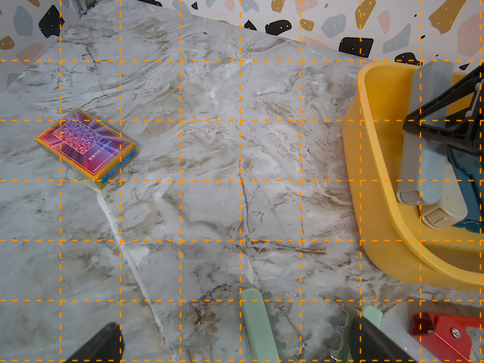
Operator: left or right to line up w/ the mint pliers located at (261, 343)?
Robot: right
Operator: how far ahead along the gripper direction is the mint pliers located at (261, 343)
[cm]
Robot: 4.7
